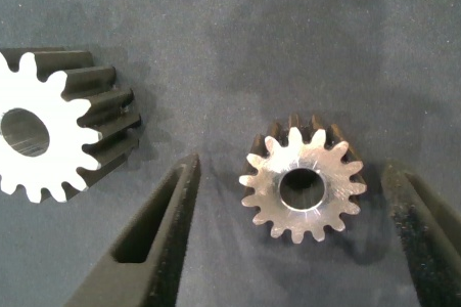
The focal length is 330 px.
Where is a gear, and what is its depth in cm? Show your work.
Position in the image: (24, 105)
Edges: (42, 49), (45, 188)
Span in the image = √((45 - 42)² + (188 - 49)²) = 139 px
Actual span ≈ 4.5 cm
Distance = focal length · actual span / span in the image = 330 · 4.5 / 139 = 10.7 cm
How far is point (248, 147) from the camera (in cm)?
13.4
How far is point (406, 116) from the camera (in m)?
0.125
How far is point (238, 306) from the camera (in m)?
0.165
